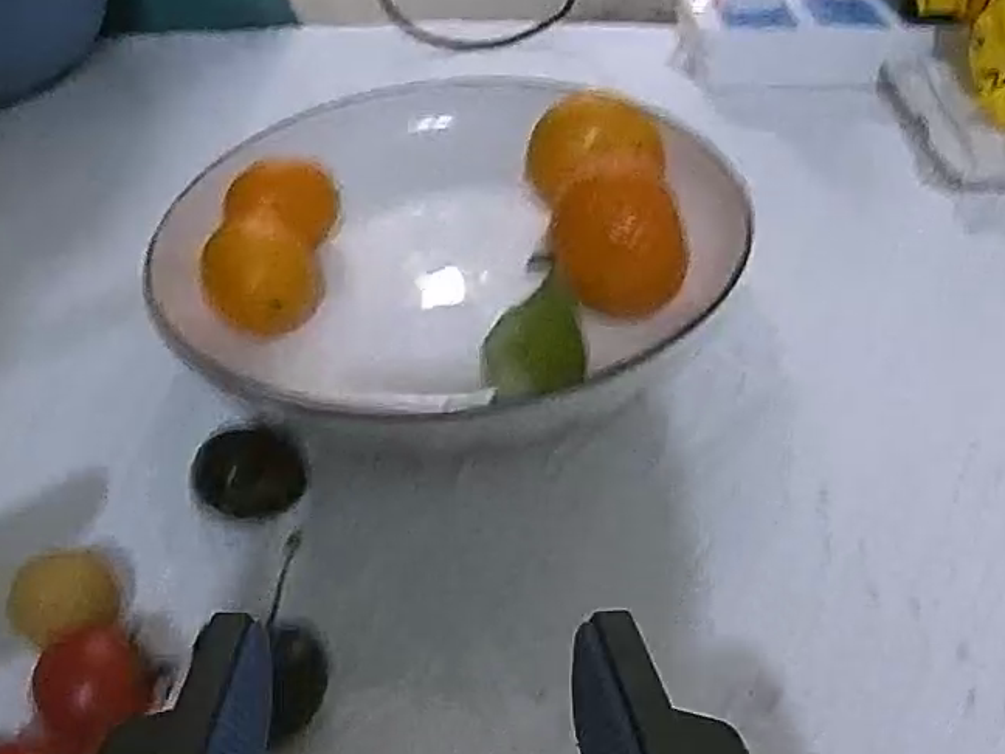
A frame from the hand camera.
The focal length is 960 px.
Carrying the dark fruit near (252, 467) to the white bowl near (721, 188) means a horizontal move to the right in the frame.
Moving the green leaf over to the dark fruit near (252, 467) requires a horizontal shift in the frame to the left.
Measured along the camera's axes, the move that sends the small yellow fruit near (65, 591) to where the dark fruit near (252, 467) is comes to 4.1 centimetres to the right, 2.7 centimetres up and 2.3 centimetres forward.
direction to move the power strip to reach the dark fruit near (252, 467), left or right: left
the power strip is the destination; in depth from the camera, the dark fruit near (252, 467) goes farther
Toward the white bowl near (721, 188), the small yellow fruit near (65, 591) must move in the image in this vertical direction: up.
